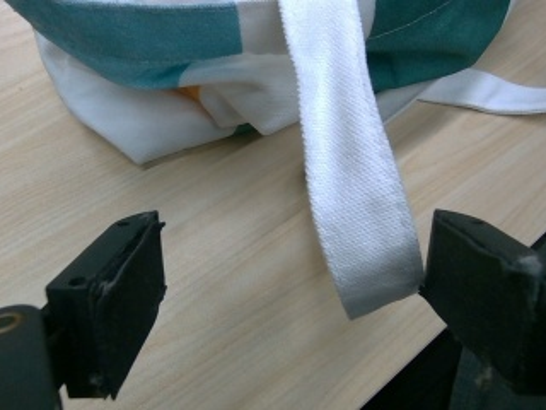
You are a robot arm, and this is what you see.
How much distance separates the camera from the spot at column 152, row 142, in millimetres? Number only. 173
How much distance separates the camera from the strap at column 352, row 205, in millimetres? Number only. 99
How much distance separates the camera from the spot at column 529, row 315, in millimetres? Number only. 66
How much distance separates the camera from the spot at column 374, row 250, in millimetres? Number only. 100
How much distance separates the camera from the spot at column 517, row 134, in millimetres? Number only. 215
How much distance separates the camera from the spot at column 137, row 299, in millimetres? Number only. 80
